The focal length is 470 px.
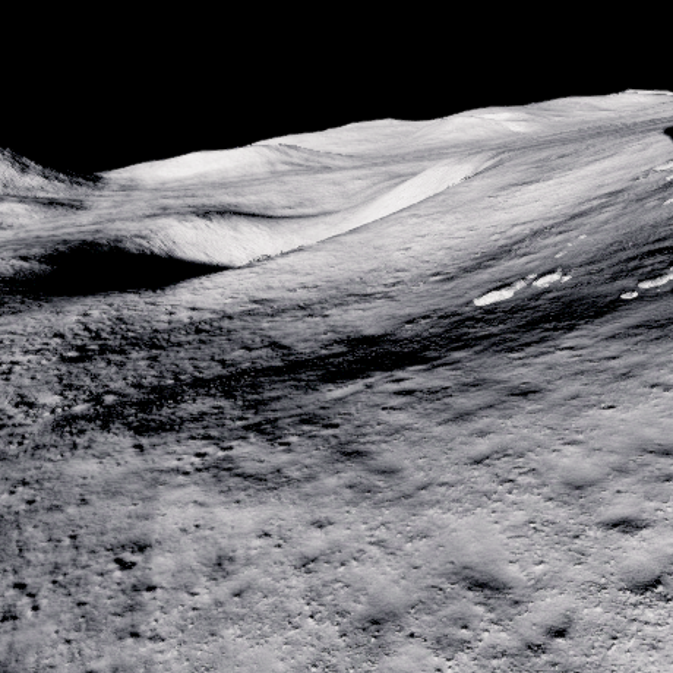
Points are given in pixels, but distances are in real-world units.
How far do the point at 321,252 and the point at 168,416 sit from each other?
34.0m

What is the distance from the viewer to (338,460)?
12417mm

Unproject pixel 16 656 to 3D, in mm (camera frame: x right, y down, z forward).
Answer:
(-6210, 6303, 9824)

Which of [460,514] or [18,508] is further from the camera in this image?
[18,508]

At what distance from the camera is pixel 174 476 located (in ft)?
49.8

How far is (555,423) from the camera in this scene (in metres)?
9.91

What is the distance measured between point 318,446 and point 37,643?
7193 mm

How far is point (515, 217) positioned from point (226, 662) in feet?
129

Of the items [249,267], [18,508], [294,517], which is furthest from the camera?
[249,267]

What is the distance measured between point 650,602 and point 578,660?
1.27 m

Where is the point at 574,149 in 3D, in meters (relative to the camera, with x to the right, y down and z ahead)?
(28.90, -22.56, 54.28)

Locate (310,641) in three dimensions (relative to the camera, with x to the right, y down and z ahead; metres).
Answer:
(-0.38, 4.91, 7.50)

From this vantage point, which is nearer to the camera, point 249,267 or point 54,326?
point 54,326

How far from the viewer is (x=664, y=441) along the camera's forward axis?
806cm

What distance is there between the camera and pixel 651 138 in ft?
147

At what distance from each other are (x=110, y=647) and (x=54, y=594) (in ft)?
9.90

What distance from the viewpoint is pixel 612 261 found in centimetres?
2006

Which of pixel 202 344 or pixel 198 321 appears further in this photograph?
pixel 198 321

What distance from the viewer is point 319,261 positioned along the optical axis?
49.4 m

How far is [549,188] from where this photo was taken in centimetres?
4296

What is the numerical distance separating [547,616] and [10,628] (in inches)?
435

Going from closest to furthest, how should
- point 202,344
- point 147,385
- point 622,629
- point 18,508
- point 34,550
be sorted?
point 622,629
point 34,550
point 18,508
point 147,385
point 202,344

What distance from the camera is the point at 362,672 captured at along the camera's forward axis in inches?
262
